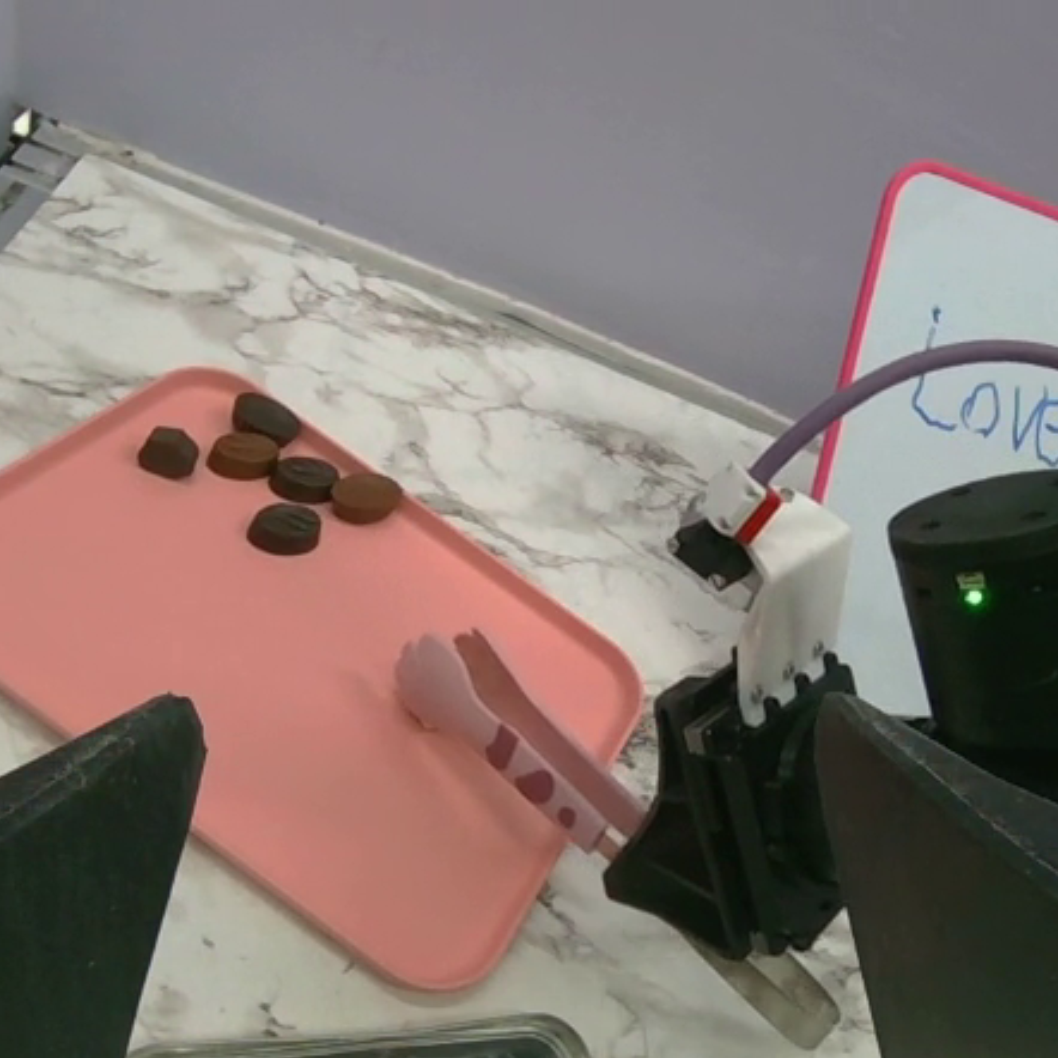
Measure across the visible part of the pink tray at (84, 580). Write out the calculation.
True size ≈ 30.9 cm
Opposite edges: (27, 458), (556, 854)
Apparent size = √((556 − 27)² + (854 − 458)²) = 661 px
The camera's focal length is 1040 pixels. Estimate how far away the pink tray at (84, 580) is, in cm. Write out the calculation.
Depth = focal length × true size / apparent size = 1040 × 30.9 / 661 = 48.6 cm
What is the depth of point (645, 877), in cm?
40.1
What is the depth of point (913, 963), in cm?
11.1
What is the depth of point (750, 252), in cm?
71.8
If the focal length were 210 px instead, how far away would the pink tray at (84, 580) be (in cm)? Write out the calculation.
Depth = focal length × true size / apparent size = 210 × 30.9 / 661 = 9.8 cm
